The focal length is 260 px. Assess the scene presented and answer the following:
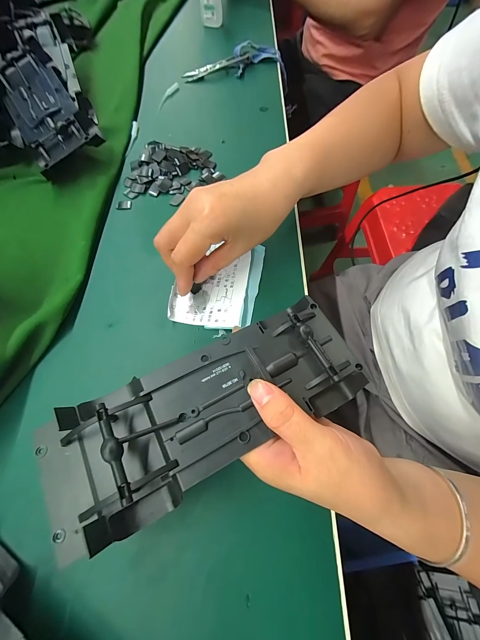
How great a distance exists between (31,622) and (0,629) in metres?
0.01

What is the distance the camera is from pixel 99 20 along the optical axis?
0.48 meters

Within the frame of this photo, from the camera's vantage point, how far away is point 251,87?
1.297 ft

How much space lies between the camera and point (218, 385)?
16.1cm

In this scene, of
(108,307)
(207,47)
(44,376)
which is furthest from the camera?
(207,47)

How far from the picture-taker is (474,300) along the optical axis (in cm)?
19.0

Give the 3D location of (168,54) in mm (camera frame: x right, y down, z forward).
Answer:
(-114, -419, 426)

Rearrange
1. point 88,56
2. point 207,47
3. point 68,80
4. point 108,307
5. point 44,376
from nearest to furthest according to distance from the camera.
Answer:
point 44,376
point 108,307
point 68,80
point 88,56
point 207,47

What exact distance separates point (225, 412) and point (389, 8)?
791mm

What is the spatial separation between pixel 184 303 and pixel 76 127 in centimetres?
22.4

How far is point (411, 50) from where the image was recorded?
62.1cm

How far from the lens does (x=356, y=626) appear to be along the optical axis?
1.552 feet

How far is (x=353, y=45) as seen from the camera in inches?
23.86

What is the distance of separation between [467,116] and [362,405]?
307 millimetres

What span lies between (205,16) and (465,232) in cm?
54.4

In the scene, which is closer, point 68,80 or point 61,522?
point 61,522

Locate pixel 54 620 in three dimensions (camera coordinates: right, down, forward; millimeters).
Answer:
(-103, 167, 145)

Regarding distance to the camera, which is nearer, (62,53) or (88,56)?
(62,53)

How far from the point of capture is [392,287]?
12.92 inches

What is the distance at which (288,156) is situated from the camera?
8.18 inches

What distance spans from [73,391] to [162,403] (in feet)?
0.30

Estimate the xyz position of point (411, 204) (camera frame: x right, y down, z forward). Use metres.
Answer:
(0.440, -0.294, 0.669)
